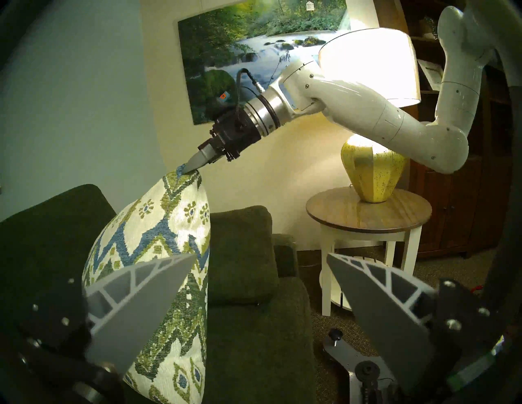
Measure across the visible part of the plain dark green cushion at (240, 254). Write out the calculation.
Physical size ≈ 27.3 cm
Opposite edges: (237, 210), (244, 303)
Apparent size = √((244 - 237)² + (303 - 210)²) = 93 px
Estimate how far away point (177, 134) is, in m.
1.51
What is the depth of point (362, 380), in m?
0.62
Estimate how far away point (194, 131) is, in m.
1.49
